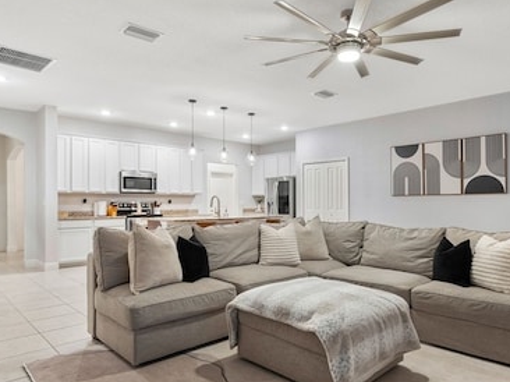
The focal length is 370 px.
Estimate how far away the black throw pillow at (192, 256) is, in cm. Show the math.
Opposite edges: (180, 236), (189, 282)
True size: about 40.0 cm
Size in the image = sqrt((189 - 180)^2 + (282 - 236)^2) = 47 px
Depth = focal length * true size / size in the image = 370 * 40.0 / 47 = 314.9 cm
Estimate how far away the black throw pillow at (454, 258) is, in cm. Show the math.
Opposite edges: (445, 236), (445, 282)
True size: about 36.7 cm
Size in the image = 282 - 236 = 46 px
Depth = focal length * true size / size in the image = 370 * 36.7 / 46 = 295.2 cm
